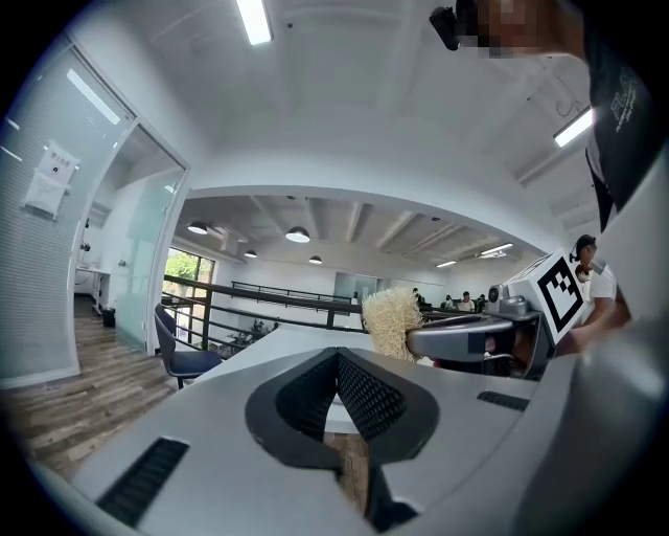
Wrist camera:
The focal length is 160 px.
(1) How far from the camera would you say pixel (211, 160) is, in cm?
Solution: about 170.5 centimeters
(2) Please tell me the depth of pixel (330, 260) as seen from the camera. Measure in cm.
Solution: about 680.8 centimeters
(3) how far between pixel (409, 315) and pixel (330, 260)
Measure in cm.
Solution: about 667.6 centimeters
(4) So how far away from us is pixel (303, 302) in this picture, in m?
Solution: about 1.448 meters
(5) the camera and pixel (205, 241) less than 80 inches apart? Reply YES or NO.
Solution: NO
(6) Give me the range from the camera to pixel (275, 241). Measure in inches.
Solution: about 271.9 inches
